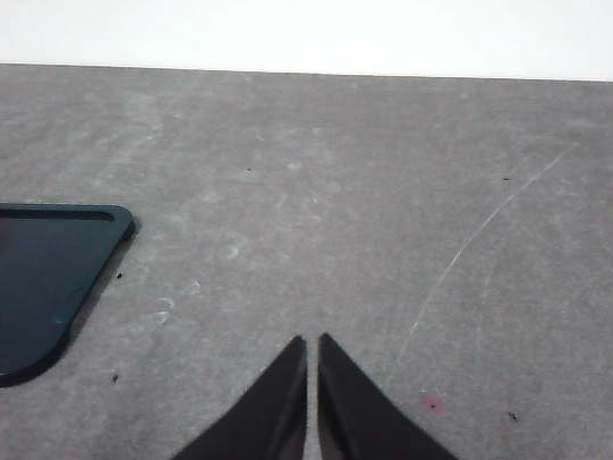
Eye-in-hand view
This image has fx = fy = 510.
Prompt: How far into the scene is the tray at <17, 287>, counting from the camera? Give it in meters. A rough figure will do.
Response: Approximately 0.31 m

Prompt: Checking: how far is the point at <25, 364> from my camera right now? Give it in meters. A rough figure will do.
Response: Approximately 0.26 m

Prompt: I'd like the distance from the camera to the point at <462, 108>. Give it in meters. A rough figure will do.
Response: Approximately 0.58 m

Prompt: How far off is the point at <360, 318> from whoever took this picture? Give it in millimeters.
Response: Approximately 296 mm

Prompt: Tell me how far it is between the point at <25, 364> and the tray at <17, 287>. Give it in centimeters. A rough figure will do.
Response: Approximately 7 cm

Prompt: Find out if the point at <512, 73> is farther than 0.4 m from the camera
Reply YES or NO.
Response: YES

